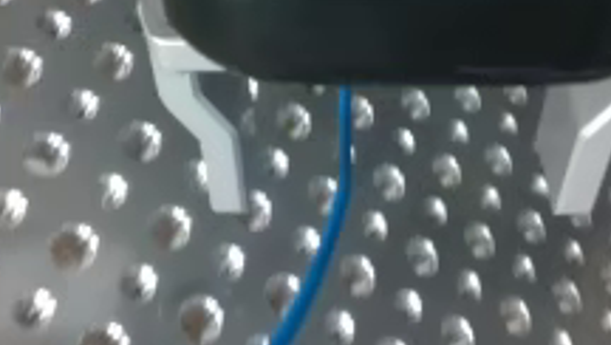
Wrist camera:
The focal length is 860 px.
**Let me check the distance from pixel [439, 320] to pixel [499, 142]. Use cm. Digits only.**
6.2

**Let me check the distance from pixel [414, 241] to pixel [595, 253]. Use cm. Digits only.**
6.2

**Let me check the distance from pixel [148, 244] to pixel [12, 213]. Use cm. Digits only.**
2.6

**depth of pixel [414, 241]
Use cm. Digits only.**
20.7

**What's the camera depth reading for pixel [439, 320]? Use cm. Digits only.**
20.0

